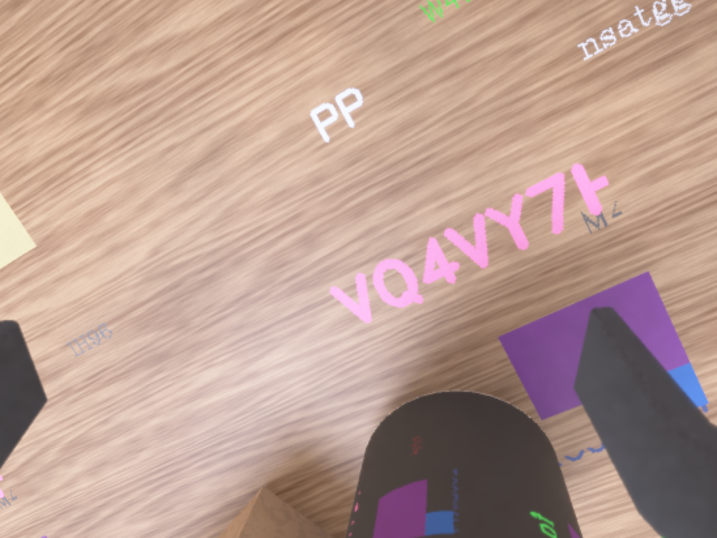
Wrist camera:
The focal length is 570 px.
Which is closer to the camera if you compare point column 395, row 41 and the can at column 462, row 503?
The can at column 462, row 503
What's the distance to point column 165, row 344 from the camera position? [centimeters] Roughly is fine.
22 centimeters
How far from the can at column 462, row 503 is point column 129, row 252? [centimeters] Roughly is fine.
15 centimeters
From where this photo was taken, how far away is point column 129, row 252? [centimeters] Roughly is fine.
21 centimeters
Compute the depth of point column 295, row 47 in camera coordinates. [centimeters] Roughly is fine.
18 centimeters
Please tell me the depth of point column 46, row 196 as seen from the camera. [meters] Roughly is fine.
0.21 meters
